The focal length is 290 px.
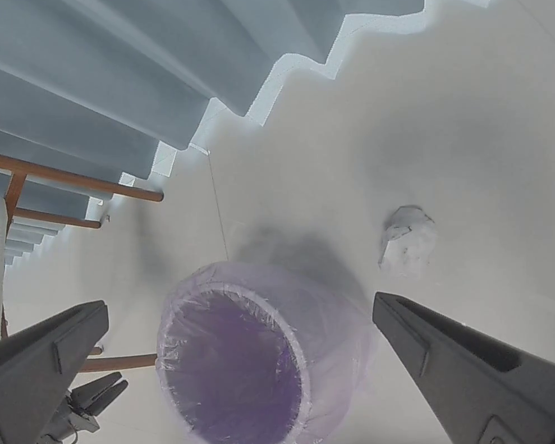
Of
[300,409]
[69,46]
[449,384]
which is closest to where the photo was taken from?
[449,384]

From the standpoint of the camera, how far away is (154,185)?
78.9 centimetres

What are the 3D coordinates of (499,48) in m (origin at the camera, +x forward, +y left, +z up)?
(0.398, -0.416, 0.288)

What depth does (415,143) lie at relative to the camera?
1.570 ft

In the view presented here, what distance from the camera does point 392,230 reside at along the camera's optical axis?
405mm

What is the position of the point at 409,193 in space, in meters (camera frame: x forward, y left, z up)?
(0.480, -0.227, 0.042)

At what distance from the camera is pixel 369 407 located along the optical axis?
472 millimetres

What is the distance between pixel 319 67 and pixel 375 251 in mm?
400

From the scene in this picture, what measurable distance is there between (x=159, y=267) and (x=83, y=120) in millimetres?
425

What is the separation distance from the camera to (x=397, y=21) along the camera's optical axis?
49.3cm

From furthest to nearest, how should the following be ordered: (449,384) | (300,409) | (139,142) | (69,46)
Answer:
(139,142), (69,46), (300,409), (449,384)

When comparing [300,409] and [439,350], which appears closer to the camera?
[439,350]

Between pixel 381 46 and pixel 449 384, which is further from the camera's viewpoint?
pixel 381 46

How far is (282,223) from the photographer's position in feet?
1.942

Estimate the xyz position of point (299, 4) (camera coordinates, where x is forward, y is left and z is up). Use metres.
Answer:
(0.406, -0.047, 0.363)

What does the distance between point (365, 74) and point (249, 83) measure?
0.821 feet

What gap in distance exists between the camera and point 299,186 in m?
0.581

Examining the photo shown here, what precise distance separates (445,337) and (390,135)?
49.5 centimetres

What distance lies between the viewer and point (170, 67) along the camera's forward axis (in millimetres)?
452

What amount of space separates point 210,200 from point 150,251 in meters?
0.249

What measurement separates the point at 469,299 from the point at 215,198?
551 millimetres

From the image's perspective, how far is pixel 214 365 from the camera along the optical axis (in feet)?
1.384

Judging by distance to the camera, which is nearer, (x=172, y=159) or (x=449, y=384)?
(x=449, y=384)
